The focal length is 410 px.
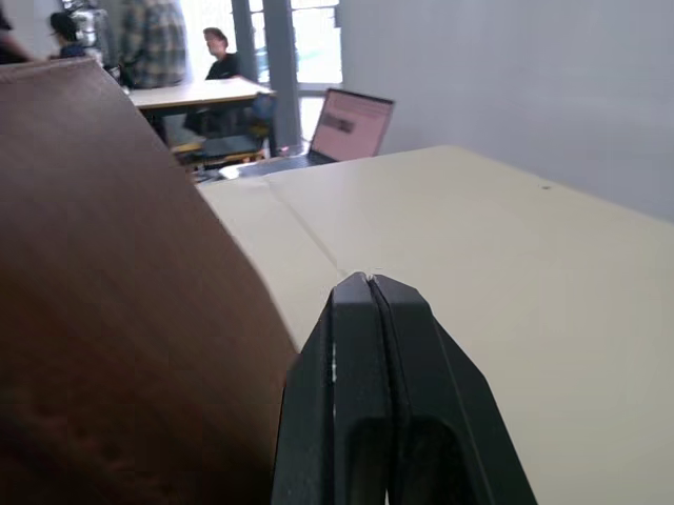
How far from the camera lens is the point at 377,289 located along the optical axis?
3.25 inches

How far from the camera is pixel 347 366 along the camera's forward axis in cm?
6.2

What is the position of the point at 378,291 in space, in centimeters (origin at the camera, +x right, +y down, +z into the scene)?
(0.9, 0.8, 8.1)

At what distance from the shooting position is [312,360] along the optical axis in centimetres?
6.8

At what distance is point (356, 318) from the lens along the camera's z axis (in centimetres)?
7.1

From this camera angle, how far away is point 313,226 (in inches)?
20.39

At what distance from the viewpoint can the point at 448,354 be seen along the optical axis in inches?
2.67

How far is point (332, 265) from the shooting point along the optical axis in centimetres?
42.9

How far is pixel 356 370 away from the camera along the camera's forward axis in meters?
0.062

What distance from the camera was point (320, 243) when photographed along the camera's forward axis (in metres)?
0.475
